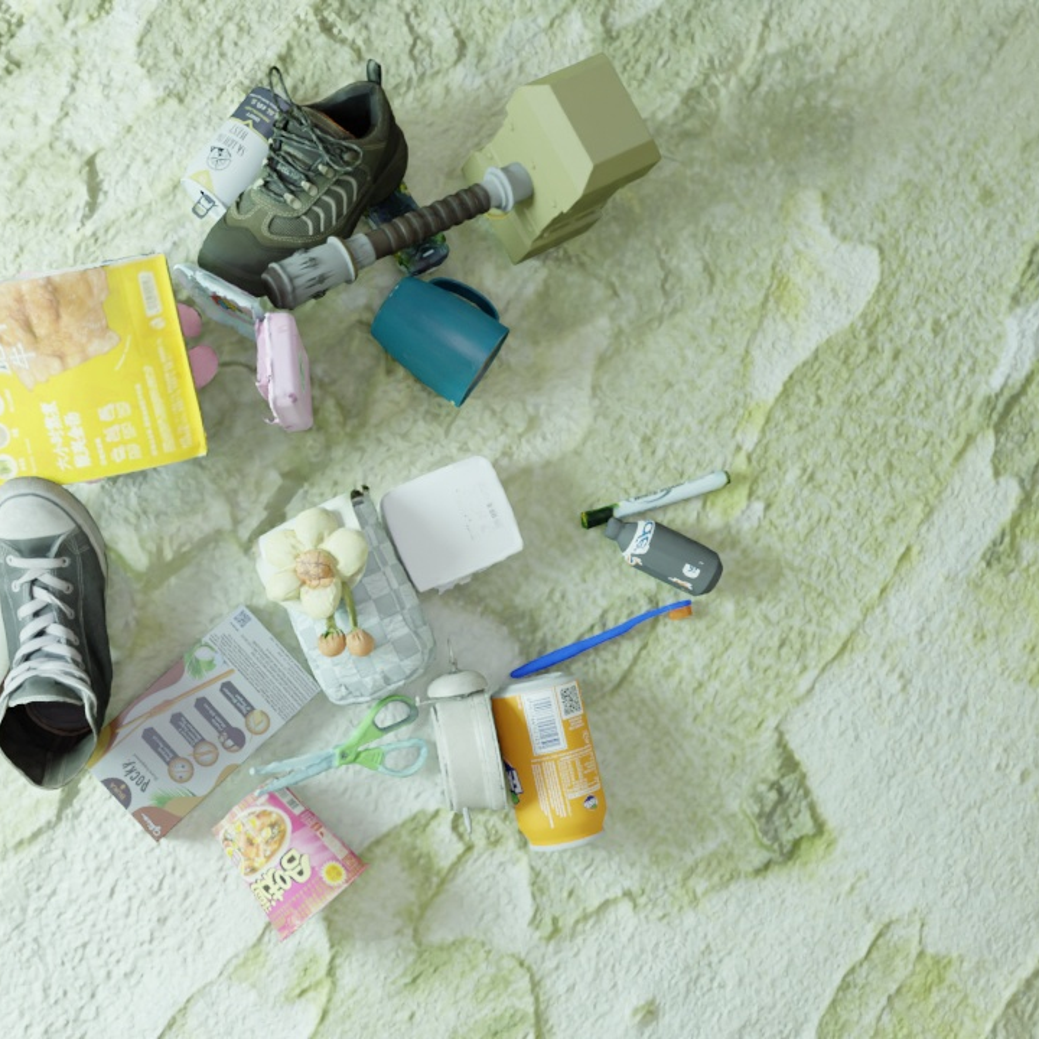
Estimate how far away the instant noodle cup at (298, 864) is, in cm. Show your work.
Endpoints: (239, 803), (326, 906)
Real span ≈ 11.3 cm
Span in pixels = √((326 - 239)² + (906 - 803)²) = 135 px
Focal length ≈ 1320 px
Distance = focal length × real span / span in pixels = 1320 × 11.3 / 135 = 110.5 cm
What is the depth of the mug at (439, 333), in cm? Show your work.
Endpoints: (387, 295), (489, 366)
Real span ≈ 11.0 cm
Span in pixels = √((489 - 387)² + (366 - 295)²) = 124 px
Distance = focal length × real span / span in pixels = 1320 × 11.0 / 124 = 117.1 cm
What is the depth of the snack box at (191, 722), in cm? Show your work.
Endpoints: (113, 798), (281, 645)
Real span ≈ 19.4 cm
Span in pixels = √((281 - 113)² + (798 - 645)²) = 227 px
Distance = focal length × real span / span in pixels = 1320 × 19.4 / 227 = 112.8 cm
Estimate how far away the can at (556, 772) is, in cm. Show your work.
Endpoints: (532, 676), (568, 846)
Real span ≈ 15.1 cm
Span in pixels = √((568 - 532)² + (846 - 676)²) = 174 px
Distance = focal length × real span / span in pixels = 1320 × 15.1 / 174 = 114.6 cm
